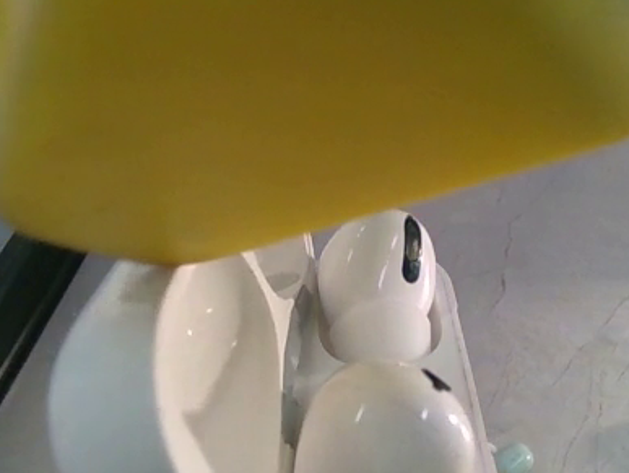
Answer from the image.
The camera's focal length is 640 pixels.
the point at [545, 337] z distance from camera:
0.327 m.
the point at [579, 265] distance to camera:
0.352 m.
est. distance the point at [556, 423] to the point at [579, 265]:
0.100 m.
